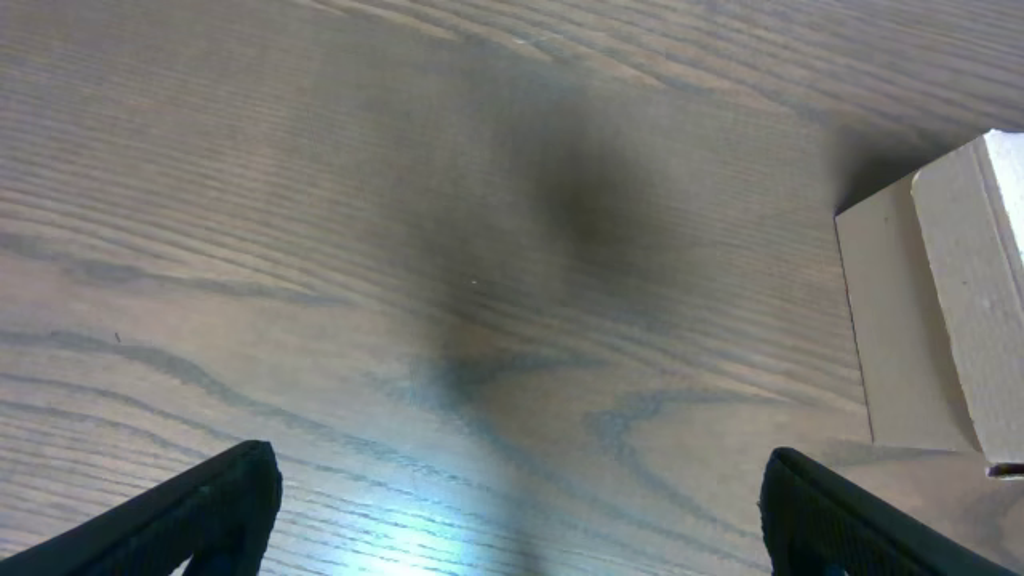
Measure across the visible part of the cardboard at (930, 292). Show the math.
Physical size ≈ 13.4 cm
Opposite edges: (930, 165), (930, 447)
Size in the image = 447 − 165 = 282 px
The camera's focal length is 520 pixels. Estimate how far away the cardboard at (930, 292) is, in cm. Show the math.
Depth = focal length × physical size ÷ size in the image = 520 × 13.4 ÷ 282 = 24.7 cm
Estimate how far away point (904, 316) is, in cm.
26.1
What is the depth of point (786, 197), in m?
0.317
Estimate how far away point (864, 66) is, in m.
0.343
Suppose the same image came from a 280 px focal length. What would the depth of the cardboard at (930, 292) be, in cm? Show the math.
Depth = focal length × physical size ÷ size in the image = 280 × 13.4 ÷ 282 = 13.3 cm
